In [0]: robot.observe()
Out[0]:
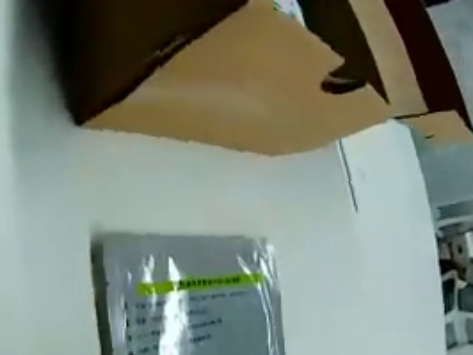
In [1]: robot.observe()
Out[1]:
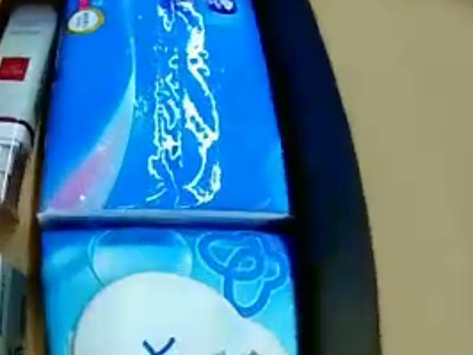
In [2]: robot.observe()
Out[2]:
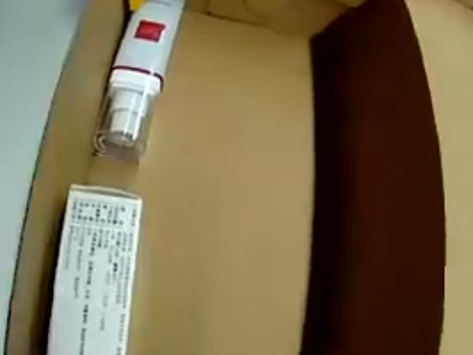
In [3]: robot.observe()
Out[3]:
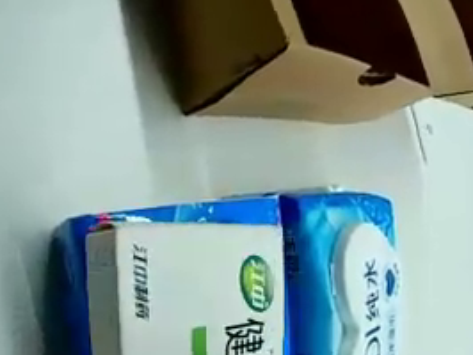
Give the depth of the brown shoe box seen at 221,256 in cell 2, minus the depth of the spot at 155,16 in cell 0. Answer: 8.1 cm
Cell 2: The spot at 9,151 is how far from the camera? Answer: Approx. 18.7 cm
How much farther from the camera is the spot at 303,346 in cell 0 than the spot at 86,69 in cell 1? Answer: 9.9 cm
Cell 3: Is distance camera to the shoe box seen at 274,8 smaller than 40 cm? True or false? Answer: True
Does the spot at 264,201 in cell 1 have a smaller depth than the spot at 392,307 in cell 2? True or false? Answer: True
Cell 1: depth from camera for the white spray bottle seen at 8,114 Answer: Approx. 14.5 cm
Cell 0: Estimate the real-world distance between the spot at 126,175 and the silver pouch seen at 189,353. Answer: Approx. 8.6 cm
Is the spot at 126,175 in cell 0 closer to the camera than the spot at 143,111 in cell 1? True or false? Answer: False
